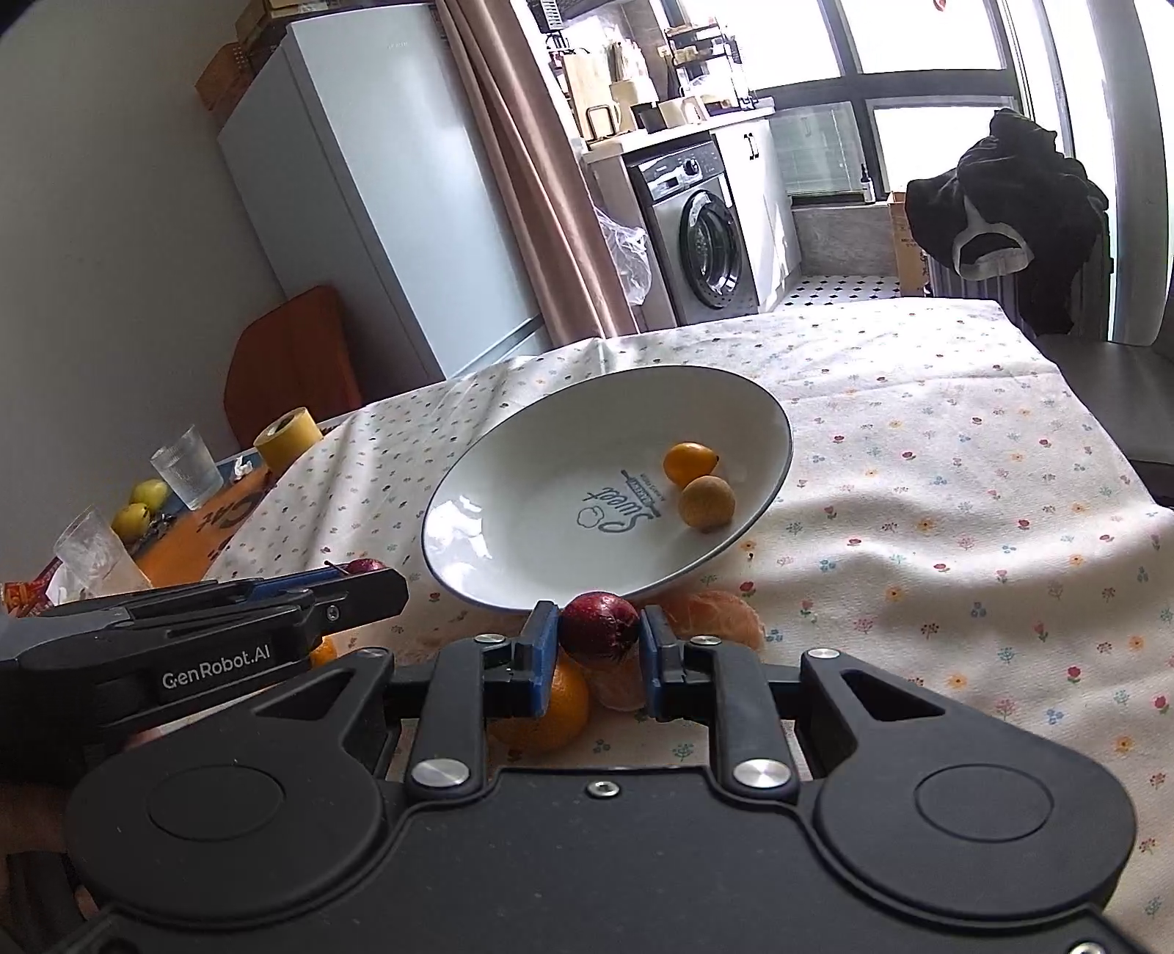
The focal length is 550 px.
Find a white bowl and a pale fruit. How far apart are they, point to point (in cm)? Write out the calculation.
White bowl: at (560, 505), depth ≈ 32.8 cm
Pale fruit: at (706, 501), depth ≈ 26.1 cm
Gap across the image ≈ 7.6 cm
Depth gap = 32.8 - 26.1 = 6.7 cm
Straight-line distance = √(gap across the image² + depth gap²) = √(7.6² + 6.7²) = 10.1 cm
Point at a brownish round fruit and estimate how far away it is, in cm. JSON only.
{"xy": [569, 710], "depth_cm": 19.3}
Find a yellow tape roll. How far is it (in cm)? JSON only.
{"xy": [291, 435], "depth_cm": 55.4}
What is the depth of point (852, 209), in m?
2.175
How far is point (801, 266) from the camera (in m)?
2.541
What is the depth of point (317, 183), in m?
0.887
